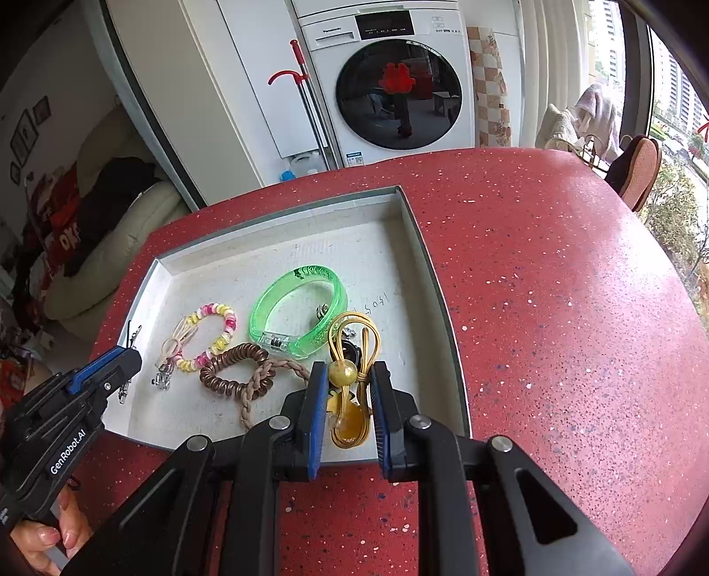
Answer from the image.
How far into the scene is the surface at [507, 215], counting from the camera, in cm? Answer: about 22.3 centimetres
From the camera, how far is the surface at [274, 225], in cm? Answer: about 25.2 centimetres
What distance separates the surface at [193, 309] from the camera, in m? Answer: about 0.244 metres
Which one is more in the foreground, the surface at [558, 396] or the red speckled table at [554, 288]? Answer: the surface at [558, 396]
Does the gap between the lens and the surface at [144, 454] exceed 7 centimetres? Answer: yep
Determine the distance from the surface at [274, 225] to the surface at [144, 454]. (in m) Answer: about 0.253 metres
